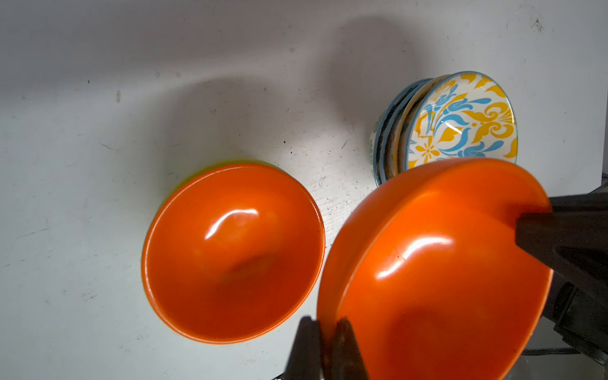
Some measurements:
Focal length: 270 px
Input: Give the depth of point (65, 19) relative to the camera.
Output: Approximately 19.0 cm.
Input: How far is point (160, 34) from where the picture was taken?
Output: 20.7 cm or so.
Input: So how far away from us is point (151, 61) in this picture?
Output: Somewhere near 20.9 cm.
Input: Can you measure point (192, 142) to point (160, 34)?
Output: Roughly 7.6 cm in a straight line.
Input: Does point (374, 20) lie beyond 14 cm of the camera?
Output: Yes
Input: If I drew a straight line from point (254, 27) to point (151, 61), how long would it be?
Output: 8.2 cm
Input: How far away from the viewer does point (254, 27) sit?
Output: Around 22.5 cm.
